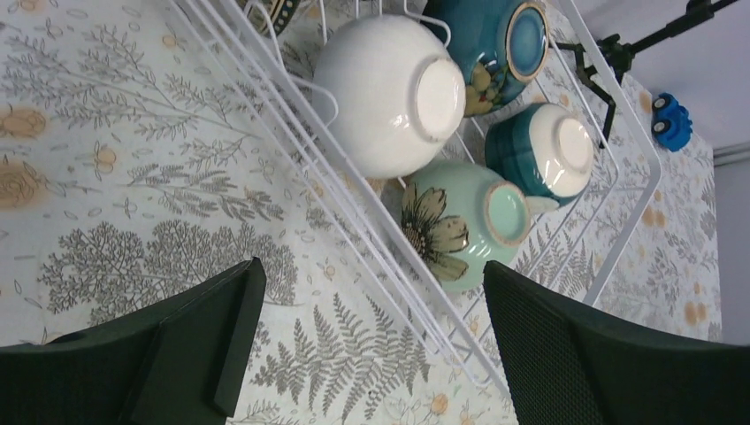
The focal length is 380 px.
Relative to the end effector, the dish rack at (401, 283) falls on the right.
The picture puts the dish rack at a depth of 337mm.
